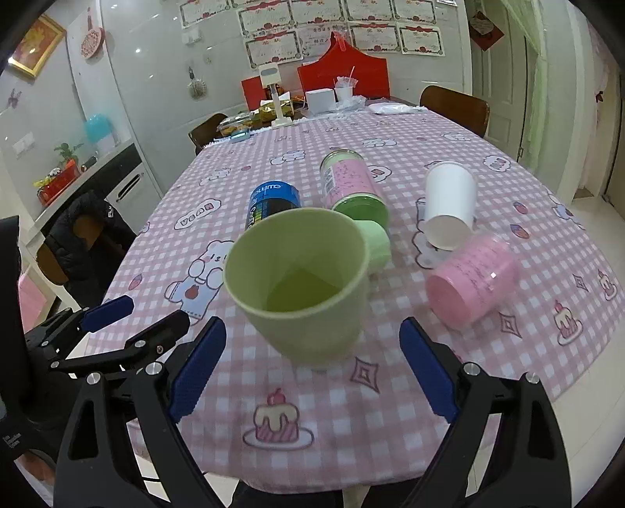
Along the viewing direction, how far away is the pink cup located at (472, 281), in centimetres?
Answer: Approximately 14.5 centimetres.
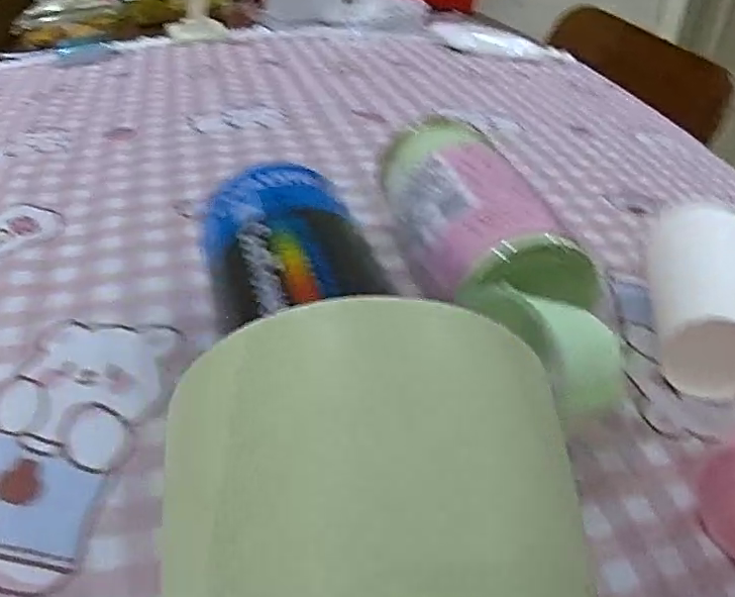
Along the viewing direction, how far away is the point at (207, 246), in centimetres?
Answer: Approximately 24.9 centimetres.
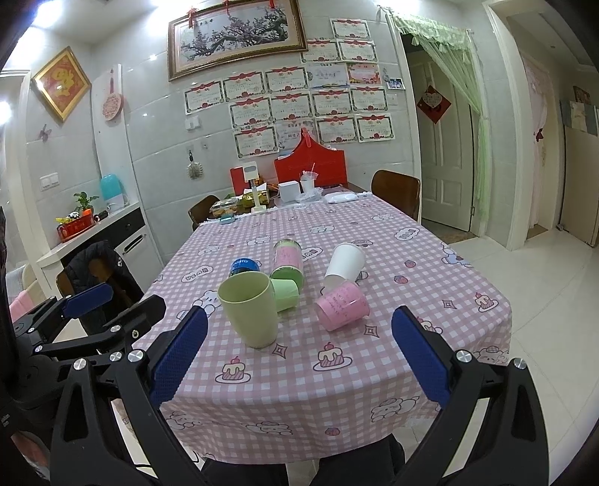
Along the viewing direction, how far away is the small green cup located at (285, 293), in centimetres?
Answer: Approximately 38.9 centimetres.
